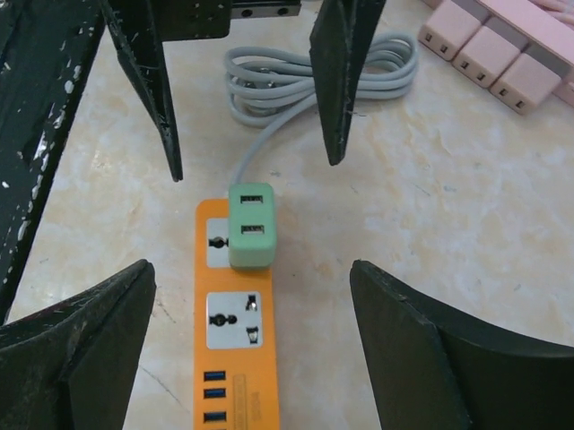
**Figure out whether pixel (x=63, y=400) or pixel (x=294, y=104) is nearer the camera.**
Pixel (x=63, y=400)

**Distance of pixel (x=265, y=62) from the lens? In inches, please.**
About 13.1 in

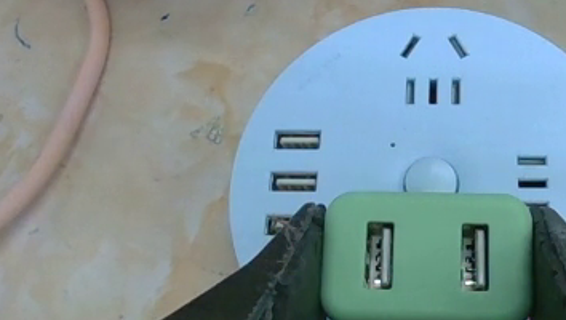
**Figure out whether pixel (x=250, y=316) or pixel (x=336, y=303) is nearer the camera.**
Pixel (x=250, y=316)

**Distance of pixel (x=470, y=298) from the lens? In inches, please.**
About 4.8 in

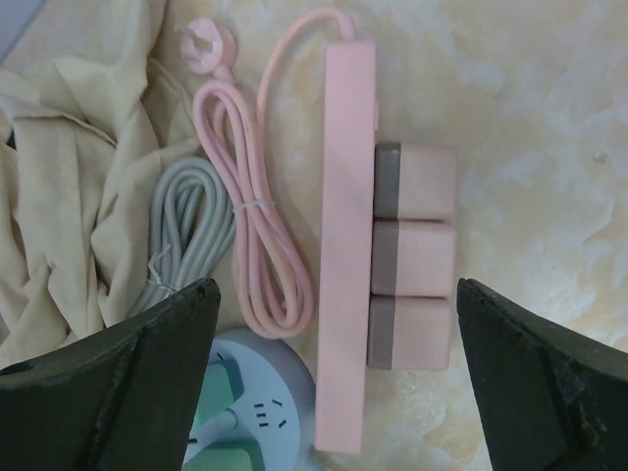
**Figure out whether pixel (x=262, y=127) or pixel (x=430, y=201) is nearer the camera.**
Pixel (x=430, y=201)

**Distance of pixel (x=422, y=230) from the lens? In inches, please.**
About 8.8 in

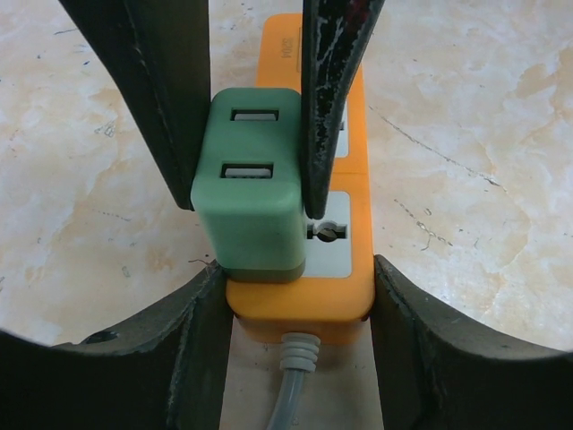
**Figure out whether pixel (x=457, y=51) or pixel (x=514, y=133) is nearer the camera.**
Pixel (x=514, y=133)

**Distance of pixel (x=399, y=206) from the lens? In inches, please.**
About 6.9 in

